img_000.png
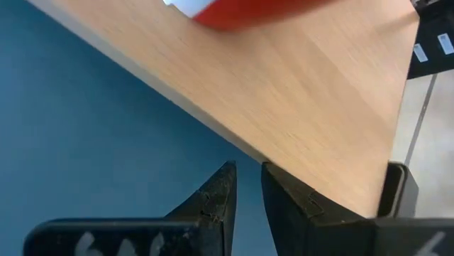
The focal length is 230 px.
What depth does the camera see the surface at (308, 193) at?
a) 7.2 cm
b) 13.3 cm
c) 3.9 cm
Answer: a) 7.2 cm
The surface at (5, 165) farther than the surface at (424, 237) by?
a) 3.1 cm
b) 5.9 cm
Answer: b) 5.9 cm
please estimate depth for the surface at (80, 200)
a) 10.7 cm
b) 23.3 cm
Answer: a) 10.7 cm
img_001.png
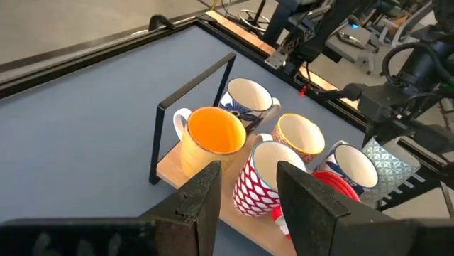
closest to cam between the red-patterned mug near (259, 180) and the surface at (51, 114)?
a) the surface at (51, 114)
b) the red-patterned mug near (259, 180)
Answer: b) the red-patterned mug near (259, 180)
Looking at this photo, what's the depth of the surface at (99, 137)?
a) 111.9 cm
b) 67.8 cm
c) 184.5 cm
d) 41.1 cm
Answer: d) 41.1 cm
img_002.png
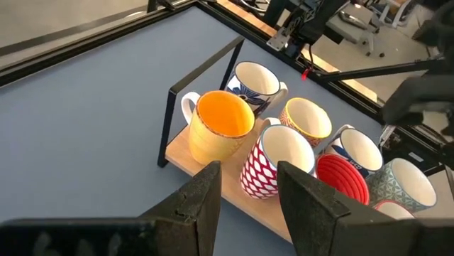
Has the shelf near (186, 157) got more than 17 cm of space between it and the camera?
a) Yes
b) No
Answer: a) Yes
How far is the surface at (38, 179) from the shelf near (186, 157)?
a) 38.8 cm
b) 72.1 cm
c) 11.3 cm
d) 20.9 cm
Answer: d) 20.9 cm
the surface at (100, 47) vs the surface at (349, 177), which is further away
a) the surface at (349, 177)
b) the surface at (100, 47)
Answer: b) the surface at (100, 47)
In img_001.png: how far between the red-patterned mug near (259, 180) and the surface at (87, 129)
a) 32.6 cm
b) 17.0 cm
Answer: a) 32.6 cm
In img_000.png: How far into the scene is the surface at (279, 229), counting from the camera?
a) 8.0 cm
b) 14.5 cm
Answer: a) 8.0 cm
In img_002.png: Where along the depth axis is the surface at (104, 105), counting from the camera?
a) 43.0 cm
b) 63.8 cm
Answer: a) 43.0 cm
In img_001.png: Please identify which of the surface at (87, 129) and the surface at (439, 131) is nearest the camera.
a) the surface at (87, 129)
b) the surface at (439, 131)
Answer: b) the surface at (439, 131)
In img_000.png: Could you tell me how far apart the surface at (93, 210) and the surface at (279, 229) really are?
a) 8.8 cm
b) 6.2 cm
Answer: a) 8.8 cm
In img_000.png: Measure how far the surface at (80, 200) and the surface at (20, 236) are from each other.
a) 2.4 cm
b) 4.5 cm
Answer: a) 2.4 cm
